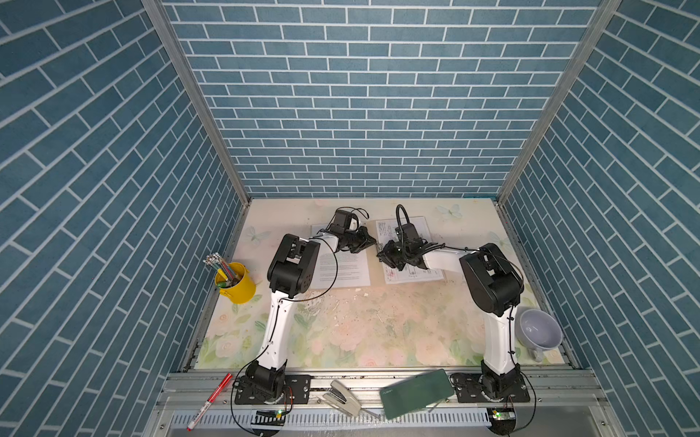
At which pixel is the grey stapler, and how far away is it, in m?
(338, 396), 0.722 m
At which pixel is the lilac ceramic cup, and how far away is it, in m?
(536, 331), 0.857 m
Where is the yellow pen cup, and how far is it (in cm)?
(240, 287), 84.2 cm
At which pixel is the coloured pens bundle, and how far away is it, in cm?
(214, 260), 82.7 cm
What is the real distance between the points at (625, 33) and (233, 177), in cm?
136.3
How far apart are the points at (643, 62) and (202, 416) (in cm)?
141.5
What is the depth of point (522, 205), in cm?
112.3
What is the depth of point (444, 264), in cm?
68.9
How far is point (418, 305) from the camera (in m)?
0.916
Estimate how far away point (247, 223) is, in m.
1.158
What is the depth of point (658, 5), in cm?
61.5
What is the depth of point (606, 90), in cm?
73.8
